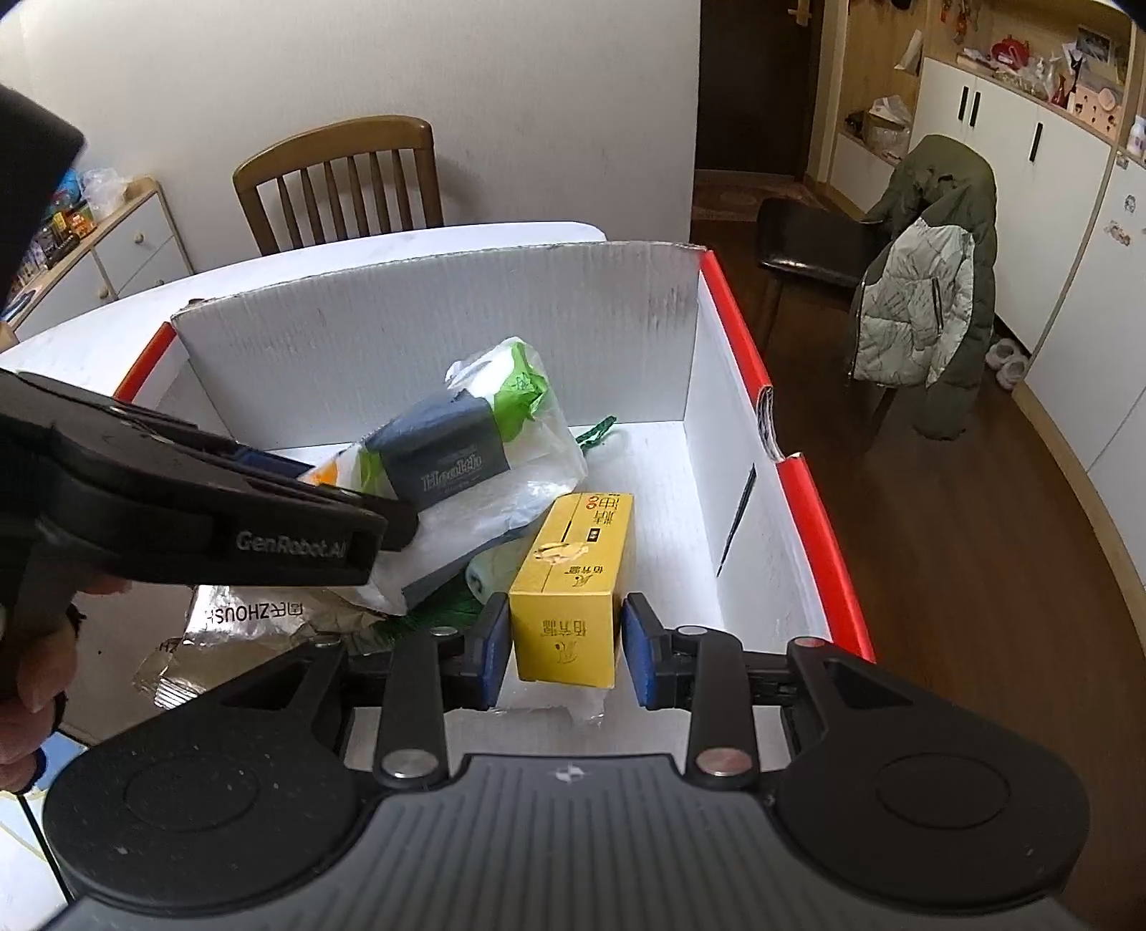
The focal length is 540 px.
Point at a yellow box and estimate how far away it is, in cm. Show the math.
Pixel: (574, 573)
Edges: (513, 580), (617, 591)
Size in pixels = sqrt((617 - 513)^2 + (591 - 580)^2) = 105 px
Actual size ≈ 2.7 cm
Distance = focal length * actual size / size in pixels = 540 * 2.7 / 105 = 13.9 cm
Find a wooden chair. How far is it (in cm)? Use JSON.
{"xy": [344, 187], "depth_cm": 95.1}
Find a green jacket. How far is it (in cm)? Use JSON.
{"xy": [925, 287], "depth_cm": 84.8}
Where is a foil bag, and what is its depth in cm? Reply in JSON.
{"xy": [237, 624], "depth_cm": 17.4}
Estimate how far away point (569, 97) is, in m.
0.915
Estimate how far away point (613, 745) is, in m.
0.187
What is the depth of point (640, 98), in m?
0.921
